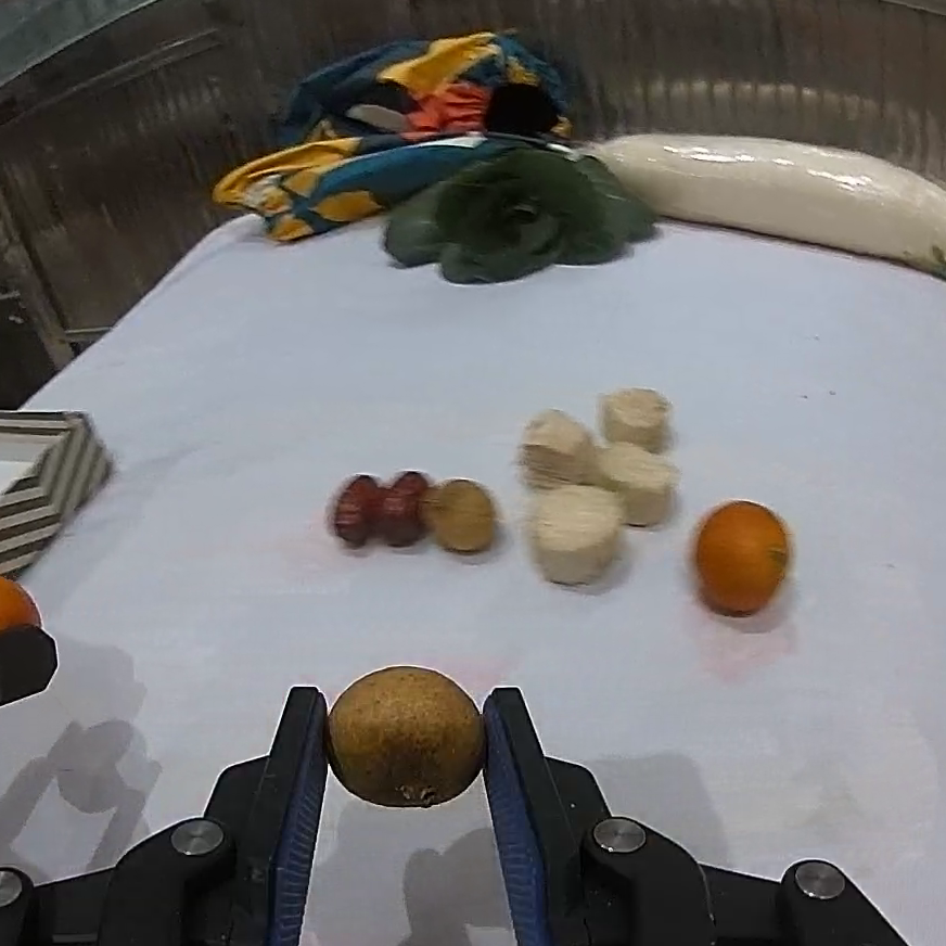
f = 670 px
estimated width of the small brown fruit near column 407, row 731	2.7 centimeters
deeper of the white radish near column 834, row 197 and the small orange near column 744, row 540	the white radish
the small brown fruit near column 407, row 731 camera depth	11.0 centimeters
